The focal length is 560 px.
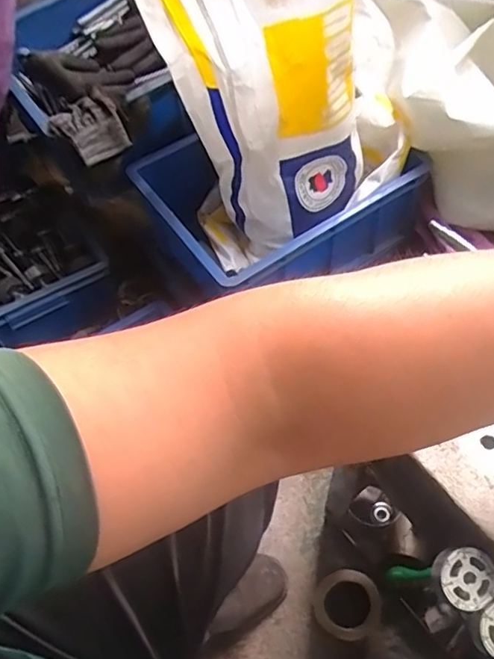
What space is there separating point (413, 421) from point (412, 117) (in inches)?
28.28

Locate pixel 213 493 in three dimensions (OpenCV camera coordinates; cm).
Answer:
(-1.5, 7.5, 24.6)

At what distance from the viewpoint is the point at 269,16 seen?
672 millimetres

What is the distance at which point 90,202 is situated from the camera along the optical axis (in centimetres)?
100.6

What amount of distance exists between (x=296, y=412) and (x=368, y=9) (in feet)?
2.77

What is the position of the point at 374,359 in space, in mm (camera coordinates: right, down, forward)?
(53, 13, 227)

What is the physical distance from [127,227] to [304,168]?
351mm

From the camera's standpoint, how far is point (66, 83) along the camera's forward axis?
0.97 meters

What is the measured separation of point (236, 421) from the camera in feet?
0.74

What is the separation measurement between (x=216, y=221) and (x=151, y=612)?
2.370ft

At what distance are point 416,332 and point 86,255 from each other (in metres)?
0.93

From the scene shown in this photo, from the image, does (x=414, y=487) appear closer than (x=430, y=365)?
No

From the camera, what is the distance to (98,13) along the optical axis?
40.29 inches

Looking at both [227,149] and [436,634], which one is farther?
[227,149]

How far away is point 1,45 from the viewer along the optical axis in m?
0.78

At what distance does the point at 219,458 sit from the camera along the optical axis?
0.756 ft

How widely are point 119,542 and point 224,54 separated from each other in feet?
2.15

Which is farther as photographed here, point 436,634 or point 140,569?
point 436,634

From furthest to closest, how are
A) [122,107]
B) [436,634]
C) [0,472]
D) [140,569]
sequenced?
1. [122,107]
2. [436,634]
3. [140,569]
4. [0,472]

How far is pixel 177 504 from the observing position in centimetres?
23.4

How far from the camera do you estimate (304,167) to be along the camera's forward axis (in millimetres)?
843

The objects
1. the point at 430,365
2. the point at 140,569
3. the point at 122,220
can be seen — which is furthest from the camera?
the point at 122,220

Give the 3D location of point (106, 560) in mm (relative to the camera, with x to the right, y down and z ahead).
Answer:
(-60, 98, 229)
